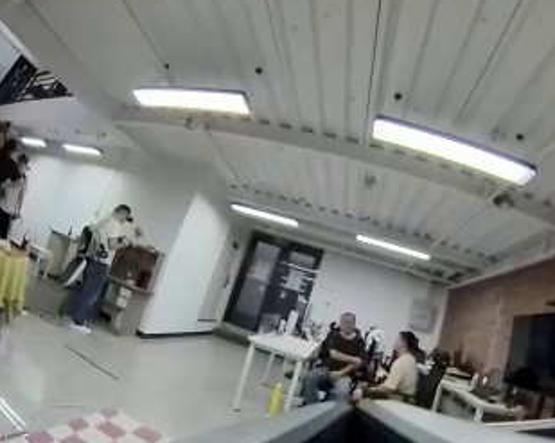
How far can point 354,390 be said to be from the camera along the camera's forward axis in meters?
2.509

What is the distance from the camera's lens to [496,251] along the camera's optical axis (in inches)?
135.19

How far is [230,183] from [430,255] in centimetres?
365.8

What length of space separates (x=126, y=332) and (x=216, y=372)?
1.423 metres

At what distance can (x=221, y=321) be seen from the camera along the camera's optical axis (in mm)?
5182

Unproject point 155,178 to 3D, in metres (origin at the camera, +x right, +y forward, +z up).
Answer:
(-2.030, 4.587, 0.743)

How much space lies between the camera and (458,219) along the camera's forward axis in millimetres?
3133

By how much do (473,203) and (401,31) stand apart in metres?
2.197

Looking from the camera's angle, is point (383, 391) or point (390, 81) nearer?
point (390, 81)

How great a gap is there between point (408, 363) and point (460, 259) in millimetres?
2386

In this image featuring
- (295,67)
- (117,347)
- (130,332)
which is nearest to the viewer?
(295,67)

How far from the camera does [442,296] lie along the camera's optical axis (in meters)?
4.039

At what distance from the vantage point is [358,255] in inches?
181.38

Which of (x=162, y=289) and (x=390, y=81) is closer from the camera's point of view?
(x=390, y=81)

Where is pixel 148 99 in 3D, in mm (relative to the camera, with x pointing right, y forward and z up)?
(-1225, 2504, 1148)

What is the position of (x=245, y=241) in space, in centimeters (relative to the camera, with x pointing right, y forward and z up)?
(-63.1, 536.2, -37.4)

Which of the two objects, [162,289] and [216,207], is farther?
[216,207]

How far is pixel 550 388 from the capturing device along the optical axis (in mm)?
1130

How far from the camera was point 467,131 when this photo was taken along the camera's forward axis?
1853 mm

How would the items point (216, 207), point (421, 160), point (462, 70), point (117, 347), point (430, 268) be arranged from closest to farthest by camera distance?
point (462, 70)
point (421, 160)
point (117, 347)
point (430, 268)
point (216, 207)

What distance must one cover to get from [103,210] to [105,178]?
633 millimetres

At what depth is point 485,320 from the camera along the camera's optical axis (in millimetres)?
3142

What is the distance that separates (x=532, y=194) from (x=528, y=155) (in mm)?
669
